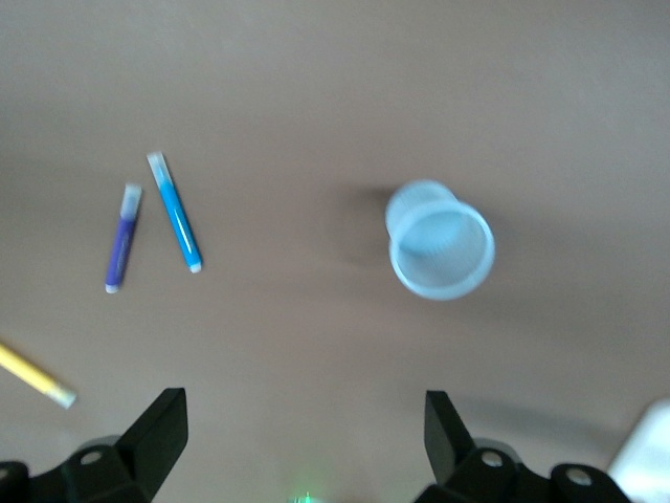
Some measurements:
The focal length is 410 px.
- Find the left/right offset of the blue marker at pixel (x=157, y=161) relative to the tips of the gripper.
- 176 millimetres to the left.
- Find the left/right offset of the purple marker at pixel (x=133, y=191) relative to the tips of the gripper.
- 207 millimetres to the left.
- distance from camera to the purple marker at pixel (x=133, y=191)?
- 436 millimetres.
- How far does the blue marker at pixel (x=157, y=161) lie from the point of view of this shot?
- 425 millimetres.
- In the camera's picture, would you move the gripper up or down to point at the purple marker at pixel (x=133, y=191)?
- Up.
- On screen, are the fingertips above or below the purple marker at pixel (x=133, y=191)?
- Below.
